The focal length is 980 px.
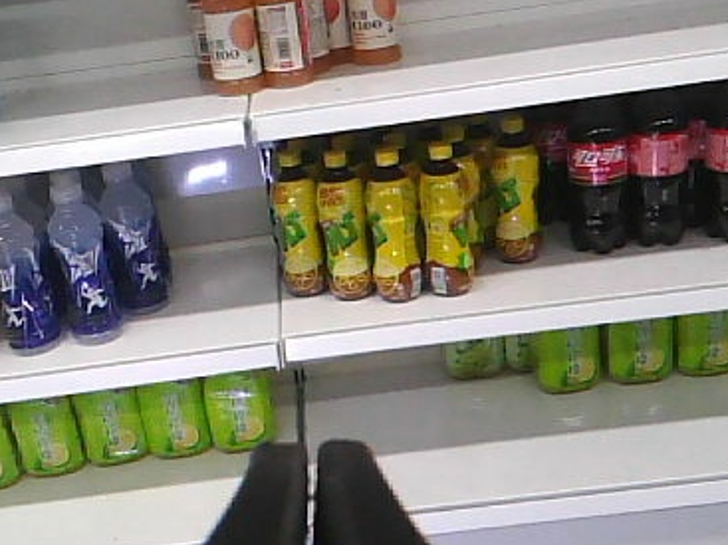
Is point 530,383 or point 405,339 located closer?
point 405,339

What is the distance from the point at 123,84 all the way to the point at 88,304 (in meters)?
0.329

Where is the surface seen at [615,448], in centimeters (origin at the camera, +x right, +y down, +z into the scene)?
(35.1, 24.8, 140.4)

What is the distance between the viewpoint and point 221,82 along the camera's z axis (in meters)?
1.238

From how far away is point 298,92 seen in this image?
1.219 metres

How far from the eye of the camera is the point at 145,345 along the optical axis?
1.293 m

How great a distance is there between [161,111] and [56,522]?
0.607 meters

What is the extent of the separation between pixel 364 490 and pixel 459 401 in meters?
1.456

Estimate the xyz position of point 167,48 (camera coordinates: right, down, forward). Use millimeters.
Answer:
(-291, -332, 1442)

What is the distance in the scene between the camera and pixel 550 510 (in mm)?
1320

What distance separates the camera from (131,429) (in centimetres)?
147.5

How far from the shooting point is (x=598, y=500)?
52.04 inches

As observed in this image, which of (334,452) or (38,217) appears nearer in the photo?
(334,452)

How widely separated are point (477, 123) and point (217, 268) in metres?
0.451

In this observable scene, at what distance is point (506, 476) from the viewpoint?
136.8 cm

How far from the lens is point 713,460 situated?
4.474 feet

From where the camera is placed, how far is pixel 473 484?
1362 millimetres

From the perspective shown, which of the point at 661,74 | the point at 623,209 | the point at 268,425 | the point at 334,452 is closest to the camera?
the point at 334,452

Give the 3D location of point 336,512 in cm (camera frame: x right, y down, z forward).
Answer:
(-0.3, 2.4, 9.8)

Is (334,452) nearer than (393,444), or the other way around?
(334,452)

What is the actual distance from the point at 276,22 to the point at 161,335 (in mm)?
442

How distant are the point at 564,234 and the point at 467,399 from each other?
0.983 feet

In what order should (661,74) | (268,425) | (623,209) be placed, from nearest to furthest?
1. (661,74)
2. (623,209)
3. (268,425)
